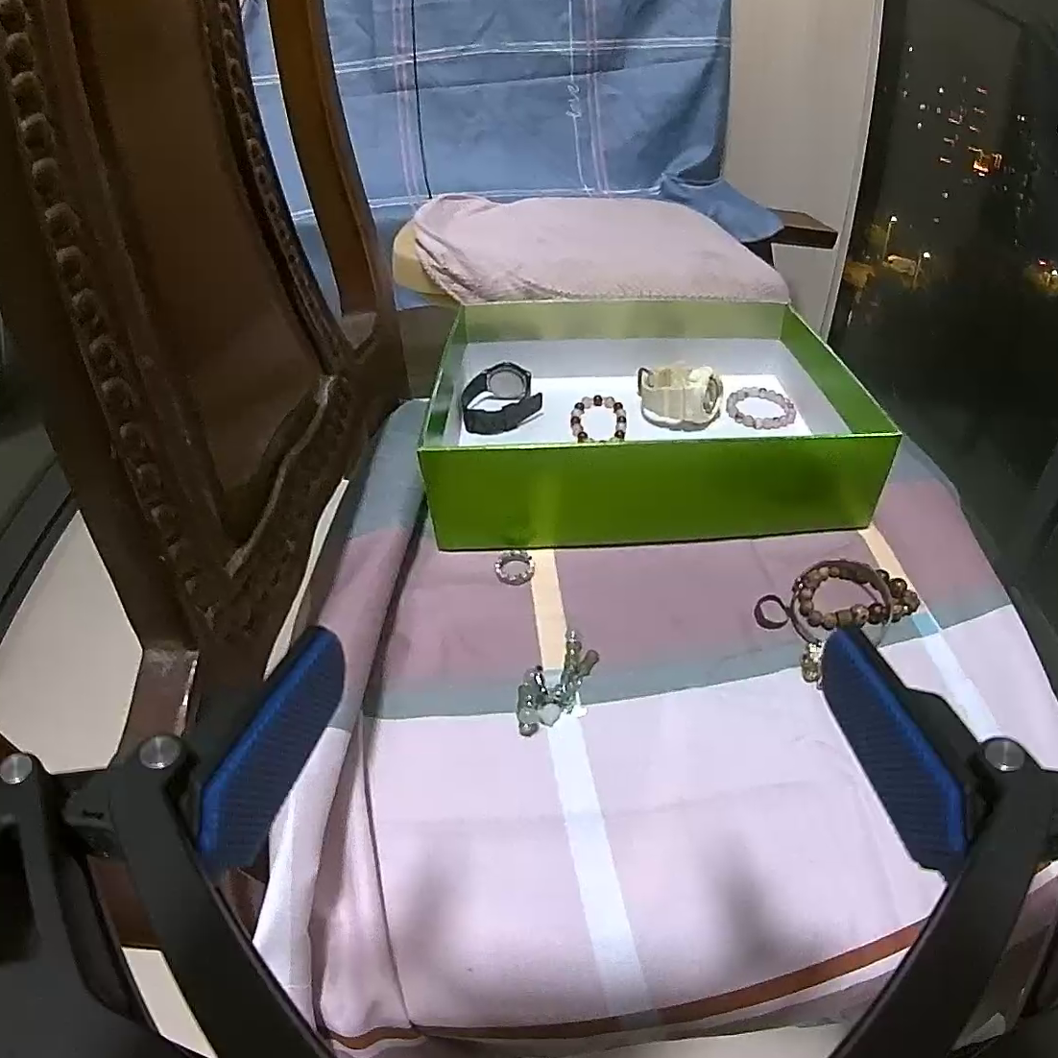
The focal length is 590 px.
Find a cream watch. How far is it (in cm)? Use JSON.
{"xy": [679, 396], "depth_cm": 42.6}
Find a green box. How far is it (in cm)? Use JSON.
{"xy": [658, 496], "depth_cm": 32.3}
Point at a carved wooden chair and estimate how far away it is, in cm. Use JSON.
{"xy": [129, 283], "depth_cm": 14.1}
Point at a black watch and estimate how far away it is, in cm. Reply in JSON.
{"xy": [498, 396], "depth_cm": 46.5}
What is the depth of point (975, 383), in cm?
89.5
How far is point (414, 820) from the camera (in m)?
0.205
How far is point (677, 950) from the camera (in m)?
0.162
